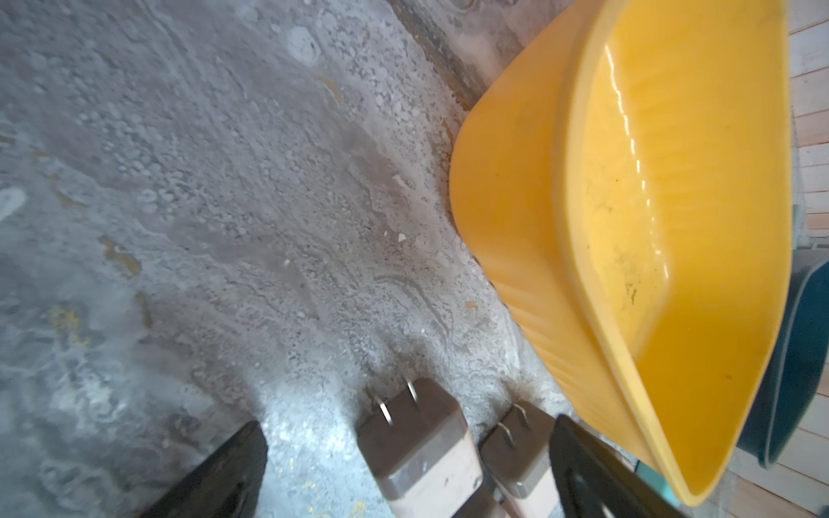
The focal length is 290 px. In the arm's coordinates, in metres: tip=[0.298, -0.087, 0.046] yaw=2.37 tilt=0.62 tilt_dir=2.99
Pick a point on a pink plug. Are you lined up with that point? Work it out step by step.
Pink plug: at (419, 448)
Spot straight below the gripper: (369, 385)
Error right in the image ≈ 0.008 m
Error up in the image ≈ -0.013 m
Image right, in the arm's axes = (cos(yaw), sin(yaw)) = (cos(2.37), sin(2.37)) = (-0.717, 0.697)
Image up, in the arm's axes = (-sin(yaw), cos(yaw)) = (-0.697, -0.717)
Move = error right * image right + error up * image up = 0.008 * (-0.717, 0.697) + (-0.013) * (-0.697, -0.717) = (0.003, 0.015) m
Goal = tip + move = (0.298, -0.087) + (0.003, 0.015) = (0.301, -0.072) m
Distance to move = sqrt(0.003^2 + 0.015^2) = 0.015 m
Lined up (within 0.02 m)? 0.015 < 0.02, so yes
